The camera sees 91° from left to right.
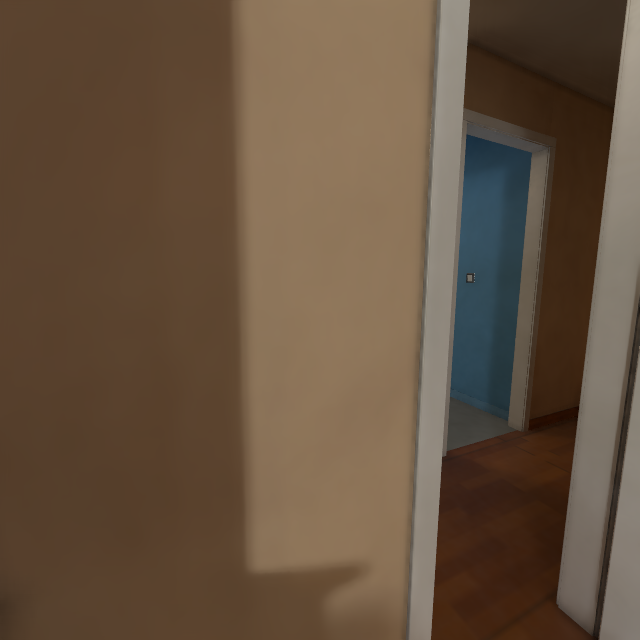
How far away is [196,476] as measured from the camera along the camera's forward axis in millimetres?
415

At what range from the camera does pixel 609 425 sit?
37.02 inches

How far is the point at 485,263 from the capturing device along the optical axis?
268.4 centimetres

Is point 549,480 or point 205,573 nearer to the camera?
point 205,573

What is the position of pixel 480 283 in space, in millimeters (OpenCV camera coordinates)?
(1408, -320, 2737)

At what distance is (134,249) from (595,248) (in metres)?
3.27

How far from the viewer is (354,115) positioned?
0.45m

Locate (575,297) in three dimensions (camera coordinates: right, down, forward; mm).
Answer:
(2020, -178, 2465)

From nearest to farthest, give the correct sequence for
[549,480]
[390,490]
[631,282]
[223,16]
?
[223,16] < [390,490] < [631,282] < [549,480]

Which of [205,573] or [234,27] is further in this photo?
[205,573]

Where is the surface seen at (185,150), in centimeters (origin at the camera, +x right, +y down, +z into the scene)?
(-15.7, -19.8, 36.5)

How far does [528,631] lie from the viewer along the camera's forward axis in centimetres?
102.0

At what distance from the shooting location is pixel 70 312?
1.107 feet

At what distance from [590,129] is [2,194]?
329.2 cm

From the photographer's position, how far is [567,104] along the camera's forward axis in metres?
2.15

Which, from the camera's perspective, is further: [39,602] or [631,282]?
[631,282]

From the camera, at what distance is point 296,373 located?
458 millimetres

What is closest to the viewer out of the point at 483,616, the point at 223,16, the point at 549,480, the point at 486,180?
the point at 223,16

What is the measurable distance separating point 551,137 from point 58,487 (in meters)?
2.92

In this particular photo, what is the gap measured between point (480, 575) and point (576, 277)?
2.27m

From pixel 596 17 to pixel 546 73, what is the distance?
0.43 m

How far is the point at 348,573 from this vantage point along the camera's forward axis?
1.788 feet

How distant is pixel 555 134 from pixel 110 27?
108.11 inches
